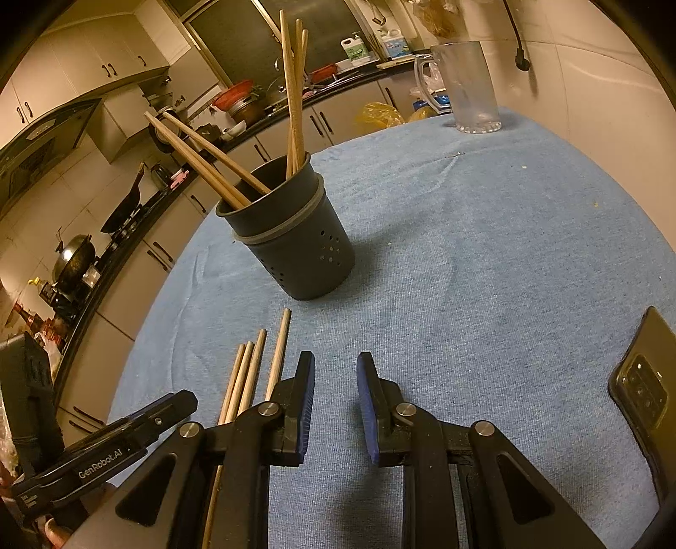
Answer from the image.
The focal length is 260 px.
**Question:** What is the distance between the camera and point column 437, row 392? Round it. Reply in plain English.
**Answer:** 13 centimetres from the camera.

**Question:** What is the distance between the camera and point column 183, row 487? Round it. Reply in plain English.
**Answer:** 4 centimetres from the camera.

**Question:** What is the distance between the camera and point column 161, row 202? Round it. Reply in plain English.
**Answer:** 100 centimetres from the camera.

